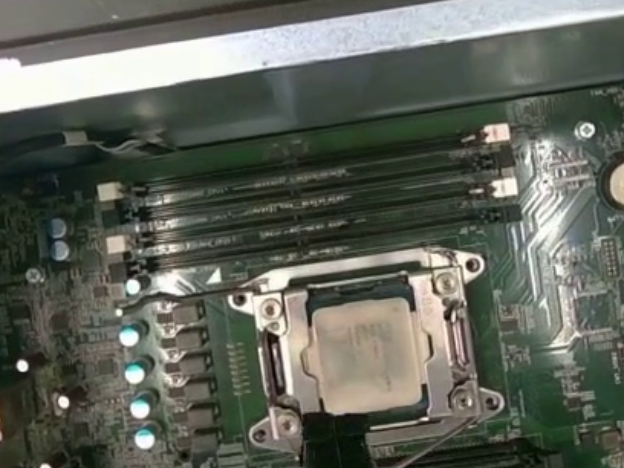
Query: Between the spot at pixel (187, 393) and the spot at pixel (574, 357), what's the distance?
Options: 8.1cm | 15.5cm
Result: 15.5cm
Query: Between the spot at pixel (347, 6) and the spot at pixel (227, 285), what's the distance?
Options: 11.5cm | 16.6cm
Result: 16.6cm
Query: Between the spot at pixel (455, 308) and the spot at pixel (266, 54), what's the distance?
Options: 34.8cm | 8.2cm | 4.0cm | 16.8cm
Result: 16.8cm
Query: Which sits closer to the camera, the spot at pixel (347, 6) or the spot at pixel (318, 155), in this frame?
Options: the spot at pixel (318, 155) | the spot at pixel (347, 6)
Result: the spot at pixel (347, 6)
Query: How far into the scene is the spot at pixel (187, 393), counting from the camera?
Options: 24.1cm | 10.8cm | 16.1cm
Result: 24.1cm
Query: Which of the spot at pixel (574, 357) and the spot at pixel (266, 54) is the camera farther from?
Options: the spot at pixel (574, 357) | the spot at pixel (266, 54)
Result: the spot at pixel (574, 357)
